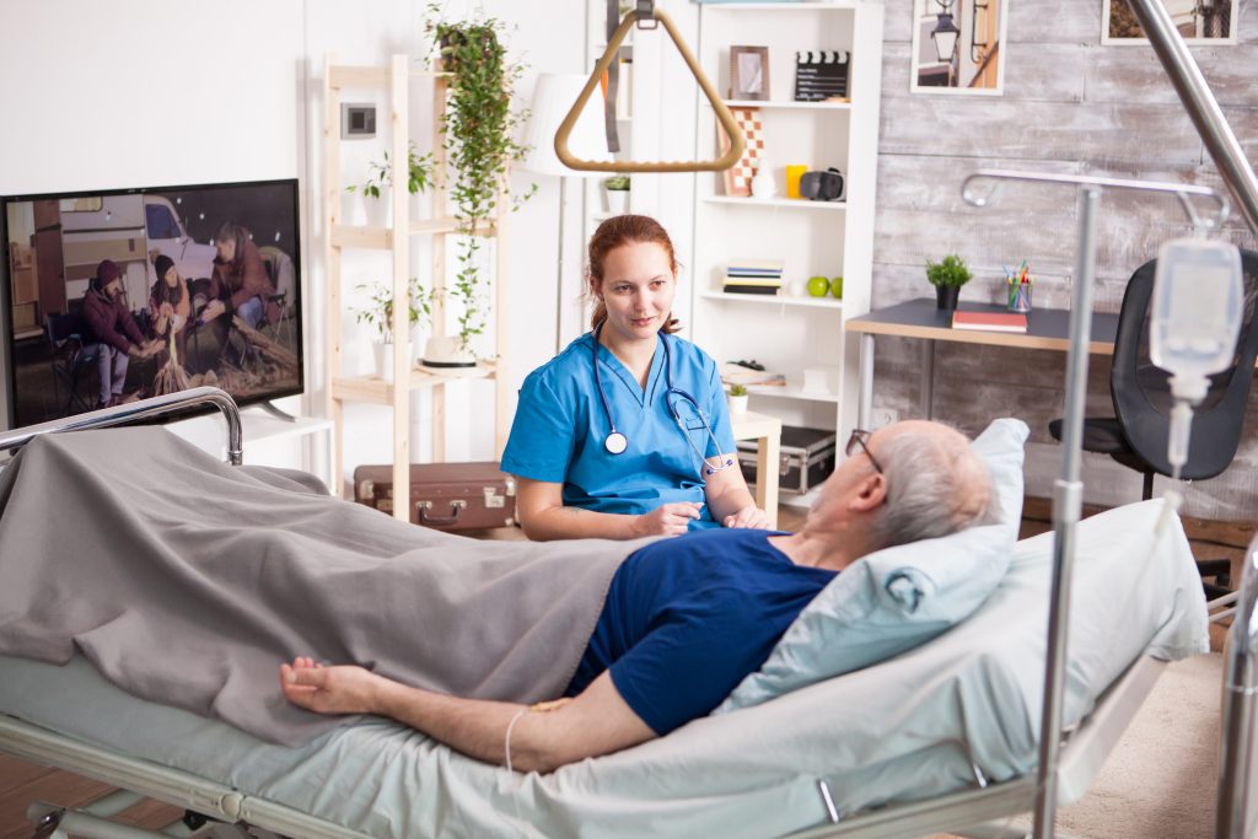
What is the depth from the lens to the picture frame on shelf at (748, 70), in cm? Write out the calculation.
Edges: (748, 46), (748, 101)
Actual size across the line of sight: about 19.7 cm
Size in the image = 101 - 46 = 55 px
Focal length: about 1380 px
Distance = focal length * actual size / size in the image = 1380 * 19.7 / 55 = 494.3 cm
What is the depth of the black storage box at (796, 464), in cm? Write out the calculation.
Edges: (738, 457), (835, 457)
Actual size across the line of sight: about 34.8 cm
Size in the image = 835 - 738 = 97 px
Distance = focal length * actual size / size in the image = 1380 * 34.8 / 97 = 495.1 cm
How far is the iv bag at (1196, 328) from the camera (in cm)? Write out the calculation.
Edges: (1203, 237), (1189, 400)
Actual size across the line of sight: about 14.9 cm
Size in the image = sqrt((1203 - 1189)^2 + (400 - 237)^2) = 164 px
Distance = focal length * actual size / size in the image = 1380 * 14.9 / 164 = 125.4 cm
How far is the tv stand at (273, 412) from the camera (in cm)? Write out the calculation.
Edges: (259, 402), (294, 421)
Actual size across the line of sight: about 11.2 cm
Size in the image = sqrt((294 - 259)^2 + (421 - 402)^2) = 40 px
Distance = focal length * actual size / size in the image = 1380 * 11.2 / 40 = 386.4 cm
